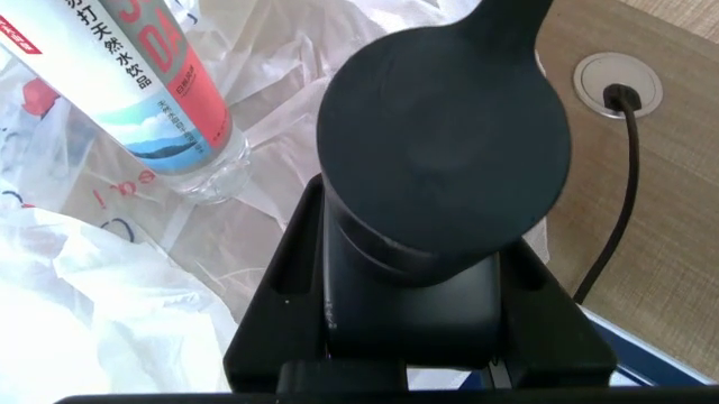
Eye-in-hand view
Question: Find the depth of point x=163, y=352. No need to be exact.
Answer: ~6 in

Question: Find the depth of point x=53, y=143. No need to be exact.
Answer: ~9 in

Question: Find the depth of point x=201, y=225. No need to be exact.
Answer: ~9 in

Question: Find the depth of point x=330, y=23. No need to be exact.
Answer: ~10 in

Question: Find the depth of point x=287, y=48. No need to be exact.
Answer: ~10 in

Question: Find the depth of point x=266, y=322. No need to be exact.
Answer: ~3 in

